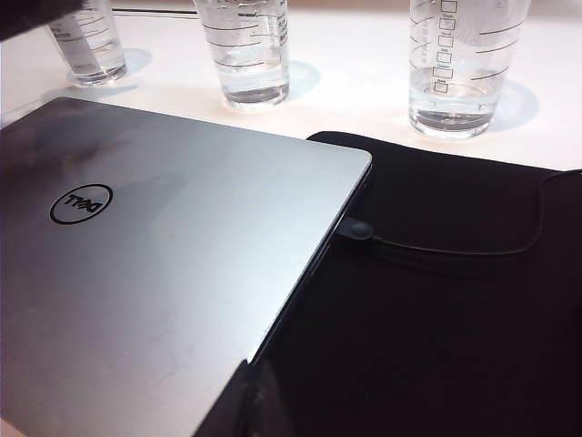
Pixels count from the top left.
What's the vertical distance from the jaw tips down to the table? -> 9.9 centimetres
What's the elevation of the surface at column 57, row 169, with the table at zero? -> 2.5 centimetres
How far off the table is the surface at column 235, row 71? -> 4.0 centimetres
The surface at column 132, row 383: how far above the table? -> 2.5 centimetres
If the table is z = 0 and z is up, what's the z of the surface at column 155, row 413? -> 2.5 centimetres
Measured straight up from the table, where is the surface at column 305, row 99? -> 0.0 centimetres
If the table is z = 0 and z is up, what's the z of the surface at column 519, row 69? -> 0.0 centimetres
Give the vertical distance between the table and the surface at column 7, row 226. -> 2.5 centimetres
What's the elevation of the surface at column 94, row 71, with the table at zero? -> 1.7 centimetres
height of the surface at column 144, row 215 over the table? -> 2.5 centimetres
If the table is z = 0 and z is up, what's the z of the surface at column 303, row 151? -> 2.7 centimetres
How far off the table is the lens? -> 19.0 centimetres
